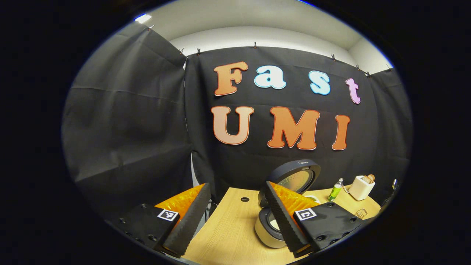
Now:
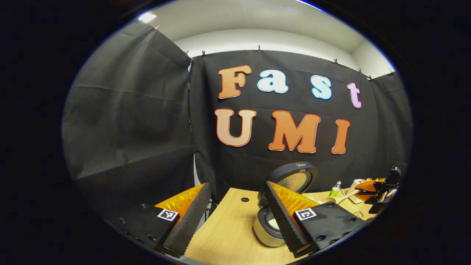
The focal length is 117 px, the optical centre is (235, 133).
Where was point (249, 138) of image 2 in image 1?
[247, 136]
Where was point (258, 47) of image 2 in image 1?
[254, 43]
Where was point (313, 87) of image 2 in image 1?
[311, 83]
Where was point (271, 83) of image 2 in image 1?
[268, 79]
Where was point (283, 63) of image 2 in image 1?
[280, 59]
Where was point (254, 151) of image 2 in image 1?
[252, 149]
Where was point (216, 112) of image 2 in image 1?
[212, 109]
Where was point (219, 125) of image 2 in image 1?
[216, 123]
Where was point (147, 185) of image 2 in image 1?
[144, 187]
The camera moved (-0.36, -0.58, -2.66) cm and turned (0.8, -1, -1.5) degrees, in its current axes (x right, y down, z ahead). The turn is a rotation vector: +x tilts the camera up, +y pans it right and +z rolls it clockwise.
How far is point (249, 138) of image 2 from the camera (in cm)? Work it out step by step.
Match in image 1: (247, 136)
Lens distortion: small
With the camera's turn undone = (247, 136) rotated by (-0.8, 1, 1.5) degrees = (249, 138)
Parallax in x = 249 - 249 = 0 px, too small to triangulate
Depth ~ 87.2 cm
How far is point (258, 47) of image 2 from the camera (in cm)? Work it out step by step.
Match in image 1: (254, 43)
Lens distortion: too large to triangulate
Depth ~ 83.5 cm
